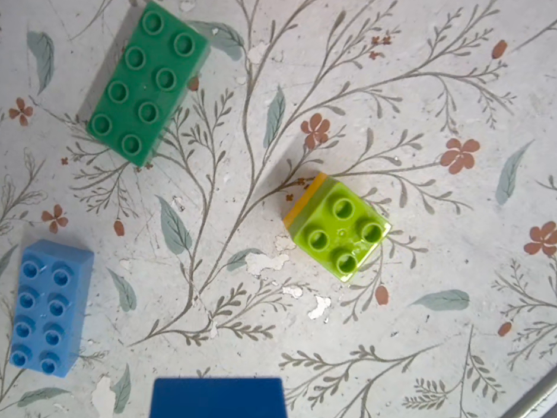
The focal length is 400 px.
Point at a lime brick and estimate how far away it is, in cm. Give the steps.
Pixel: (340, 234)
Endpoints: (311, 257), (359, 197)
Size in the image = sqrt((359 - 311)^2 + (257 - 197)^2) = 77 px
Actual size ≈ 3.2 cm
Distance = focal length * actual size / size in the image = 400 * 3.2 / 77 = 16.6 cm
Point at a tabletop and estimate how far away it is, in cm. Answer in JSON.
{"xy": [487, 307], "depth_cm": 21.2}
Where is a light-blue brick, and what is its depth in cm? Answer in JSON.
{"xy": [51, 307], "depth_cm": 20.9}
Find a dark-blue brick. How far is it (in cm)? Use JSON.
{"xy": [216, 417], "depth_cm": 8.4}
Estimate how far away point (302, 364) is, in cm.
22.6
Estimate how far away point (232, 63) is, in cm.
19.5
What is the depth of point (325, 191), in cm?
17.9
